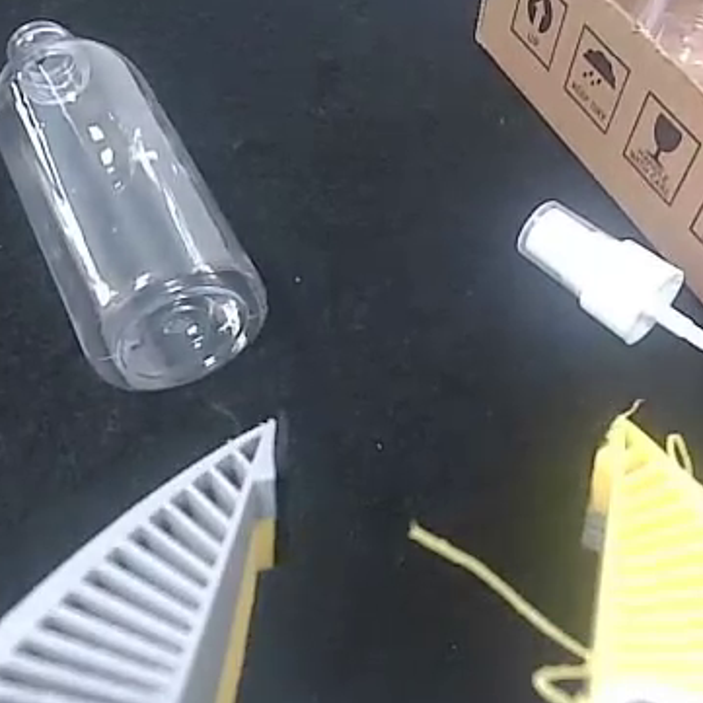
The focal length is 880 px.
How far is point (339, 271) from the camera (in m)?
0.246
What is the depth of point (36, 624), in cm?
8.9
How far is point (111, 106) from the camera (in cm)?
22.0
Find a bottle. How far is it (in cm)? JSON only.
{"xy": [158, 283], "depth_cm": 19.2}
